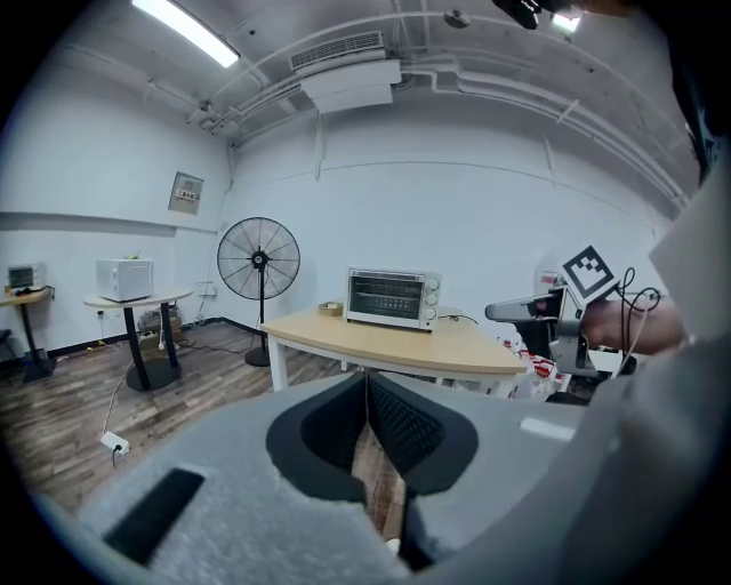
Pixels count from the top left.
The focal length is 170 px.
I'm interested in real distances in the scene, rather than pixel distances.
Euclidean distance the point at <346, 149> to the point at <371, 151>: 0.31 meters.
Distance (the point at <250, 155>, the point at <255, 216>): 1.17 meters.
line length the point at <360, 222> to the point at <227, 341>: 2.21 meters.
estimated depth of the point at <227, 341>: 1.85 meters.
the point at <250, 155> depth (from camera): 2.02 meters.
